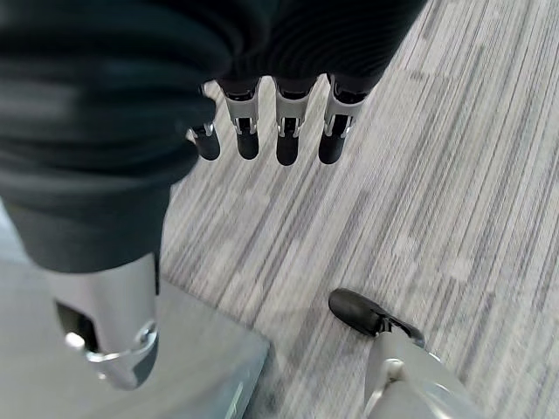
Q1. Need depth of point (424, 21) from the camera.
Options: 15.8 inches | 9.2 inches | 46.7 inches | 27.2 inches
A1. 27.2 inches

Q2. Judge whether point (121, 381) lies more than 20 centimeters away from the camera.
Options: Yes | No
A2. No

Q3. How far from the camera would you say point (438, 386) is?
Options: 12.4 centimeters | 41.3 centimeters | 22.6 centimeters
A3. 22.6 centimeters

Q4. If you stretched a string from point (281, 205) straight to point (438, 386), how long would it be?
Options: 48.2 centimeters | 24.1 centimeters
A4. 48.2 centimeters

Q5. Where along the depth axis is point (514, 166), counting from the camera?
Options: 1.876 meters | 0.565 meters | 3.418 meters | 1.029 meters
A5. 0.565 meters

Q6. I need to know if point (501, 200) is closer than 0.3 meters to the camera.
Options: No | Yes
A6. No

